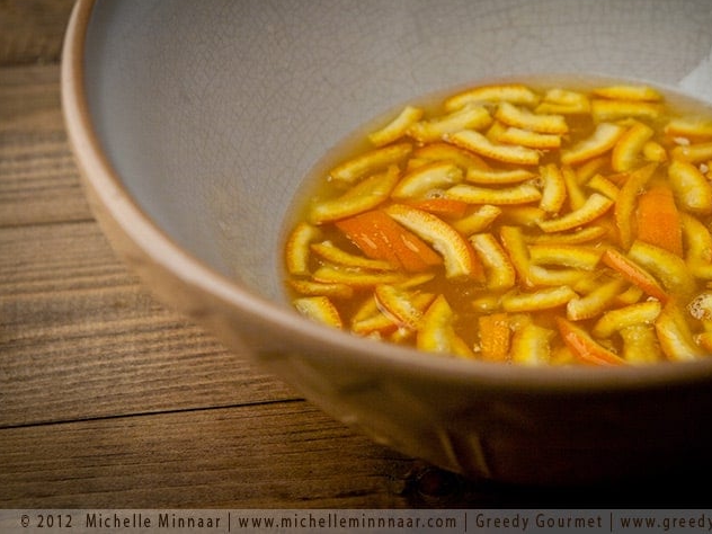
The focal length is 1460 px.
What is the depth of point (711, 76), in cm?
50.6
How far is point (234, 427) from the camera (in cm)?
40.9
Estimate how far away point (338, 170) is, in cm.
48.2
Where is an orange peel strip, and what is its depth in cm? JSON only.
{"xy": [389, 241], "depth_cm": 44.9}
